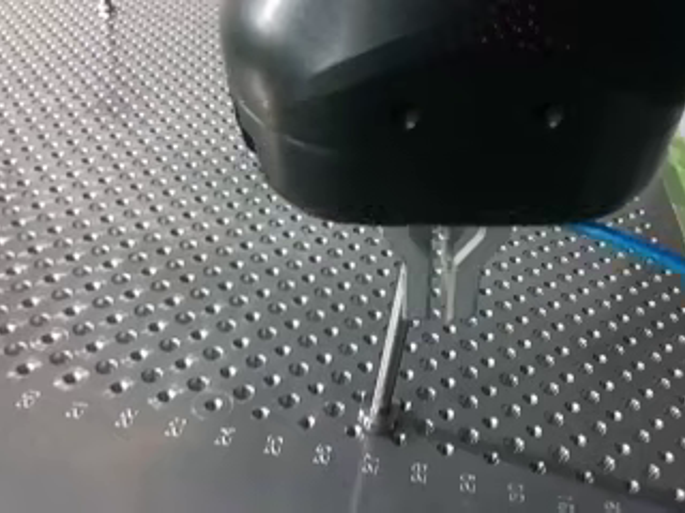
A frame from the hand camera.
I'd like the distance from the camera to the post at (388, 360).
259mm
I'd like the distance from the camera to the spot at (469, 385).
304mm
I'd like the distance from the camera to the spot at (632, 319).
363mm
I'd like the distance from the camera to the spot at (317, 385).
294mm
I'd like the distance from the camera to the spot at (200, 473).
249mm
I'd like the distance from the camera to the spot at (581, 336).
345mm
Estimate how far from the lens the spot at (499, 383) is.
308mm
